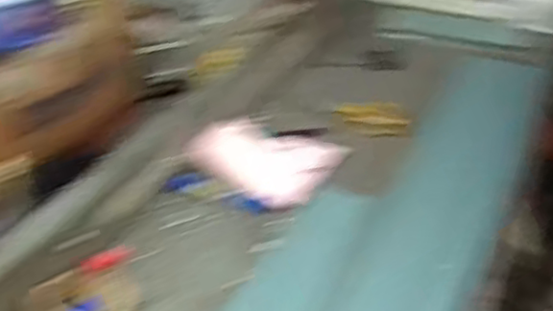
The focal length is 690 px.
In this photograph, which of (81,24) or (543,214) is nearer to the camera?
(81,24)

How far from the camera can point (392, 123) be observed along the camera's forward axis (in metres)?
1.004

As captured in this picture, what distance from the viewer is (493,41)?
1.510m

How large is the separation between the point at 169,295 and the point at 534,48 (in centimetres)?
107.3

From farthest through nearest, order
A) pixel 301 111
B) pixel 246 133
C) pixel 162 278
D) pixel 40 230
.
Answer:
1. pixel 301 111
2. pixel 246 133
3. pixel 162 278
4. pixel 40 230

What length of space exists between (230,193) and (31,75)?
0.892ft

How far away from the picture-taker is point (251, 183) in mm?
884

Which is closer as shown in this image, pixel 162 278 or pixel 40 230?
pixel 40 230

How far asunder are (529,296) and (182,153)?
1349 mm

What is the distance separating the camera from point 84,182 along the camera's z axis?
742 millimetres

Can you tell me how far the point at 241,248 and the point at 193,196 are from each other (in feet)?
0.356

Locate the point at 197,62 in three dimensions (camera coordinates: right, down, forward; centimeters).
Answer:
(-11.8, -13.8, 103.2)

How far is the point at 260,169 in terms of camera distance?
0.898 meters

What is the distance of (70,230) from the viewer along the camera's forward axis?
0.726 meters

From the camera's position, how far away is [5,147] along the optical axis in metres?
0.783

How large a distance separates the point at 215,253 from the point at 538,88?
0.945 meters

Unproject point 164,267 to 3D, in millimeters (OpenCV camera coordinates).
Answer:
(-126, 126, 780)

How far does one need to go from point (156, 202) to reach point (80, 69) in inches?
7.22

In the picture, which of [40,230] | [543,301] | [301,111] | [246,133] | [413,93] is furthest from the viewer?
[543,301]

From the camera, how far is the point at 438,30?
1546 millimetres

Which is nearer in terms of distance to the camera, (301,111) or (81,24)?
(81,24)

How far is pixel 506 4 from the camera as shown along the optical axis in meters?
1.449

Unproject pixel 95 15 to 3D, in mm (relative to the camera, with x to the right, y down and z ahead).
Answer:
(-211, -163, 816)
